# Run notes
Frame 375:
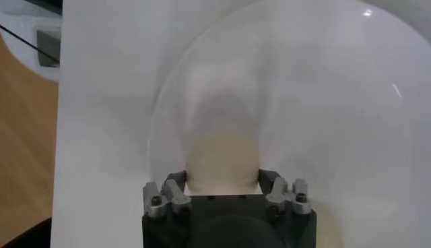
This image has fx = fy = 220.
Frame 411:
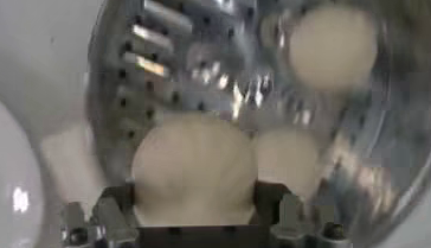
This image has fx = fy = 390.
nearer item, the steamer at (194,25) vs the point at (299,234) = The point at (299,234).
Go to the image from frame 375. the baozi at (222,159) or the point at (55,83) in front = The baozi at (222,159).
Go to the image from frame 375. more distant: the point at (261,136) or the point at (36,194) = The point at (36,194).
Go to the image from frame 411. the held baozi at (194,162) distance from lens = 0.229 m.
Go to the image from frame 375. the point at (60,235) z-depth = 0.266 m.
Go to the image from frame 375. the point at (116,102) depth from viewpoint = 0.255 m.
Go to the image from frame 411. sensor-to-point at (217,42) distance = 0.340 m.
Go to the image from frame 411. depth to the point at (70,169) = 0.279 m.
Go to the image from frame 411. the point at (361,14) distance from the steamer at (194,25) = 0.143 m.
